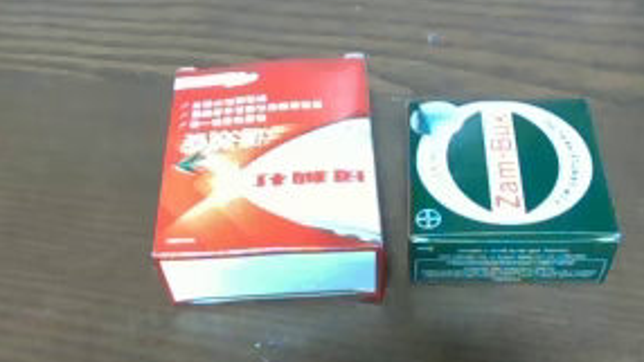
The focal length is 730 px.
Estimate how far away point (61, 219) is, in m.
0.277
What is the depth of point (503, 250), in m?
0.226
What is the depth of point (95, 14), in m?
0.352
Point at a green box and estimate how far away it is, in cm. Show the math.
Pixel: (512, 207)
Edges: (412, 193), (607, 190)
Apparent span = √((607 − 412)² + (193 − 190)²) = 195 px
Real span ≈ 6.0 cm
Depth = focal length × real span / apparent span = 730 × 6.0 / 195 = 22.5 cm
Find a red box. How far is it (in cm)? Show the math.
Pixel: (271, 232)
Edges: (163, 182), (375, 177)
Apparent span = √((375 − 163)² + (182 − 177)²) = 212 px
Real span ≈ 6.9 cm
Depth = focal length × real span / apparent span = 730 × 6.9 / 212 = 23.8 cm
